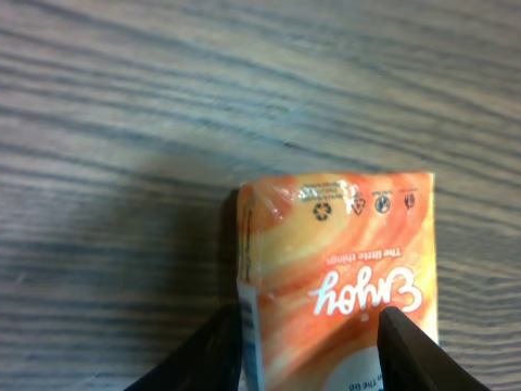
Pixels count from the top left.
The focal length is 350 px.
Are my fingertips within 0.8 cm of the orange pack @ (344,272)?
nope

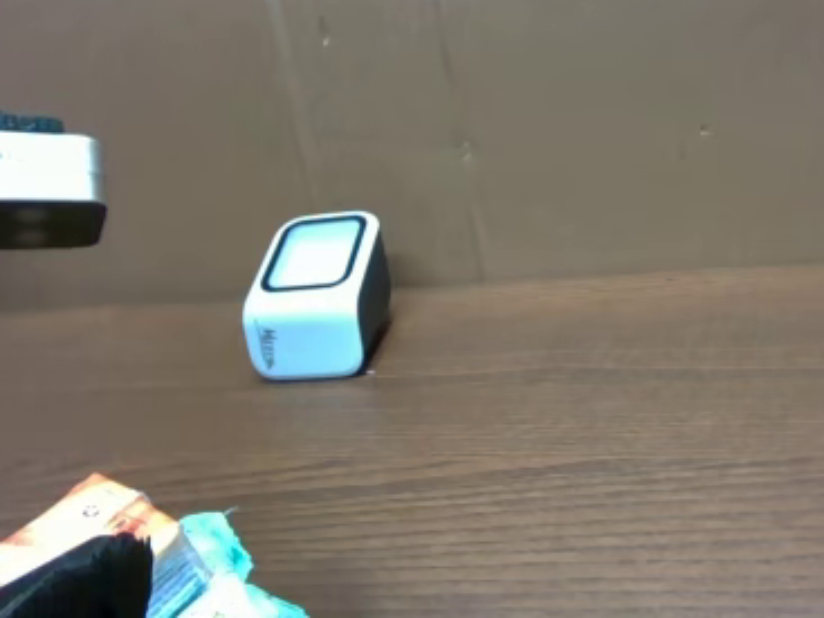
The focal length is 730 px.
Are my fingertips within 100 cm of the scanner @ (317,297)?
yep

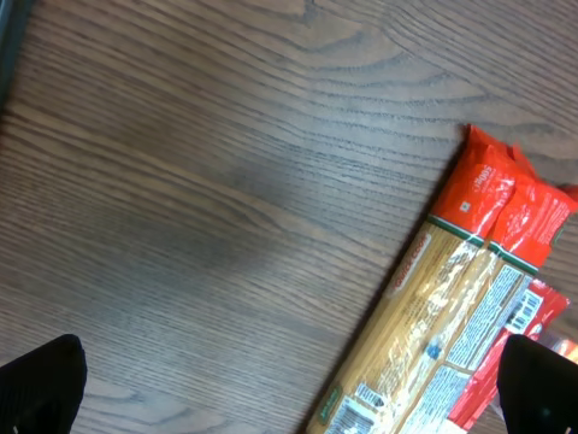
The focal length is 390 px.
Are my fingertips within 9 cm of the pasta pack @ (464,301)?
nope

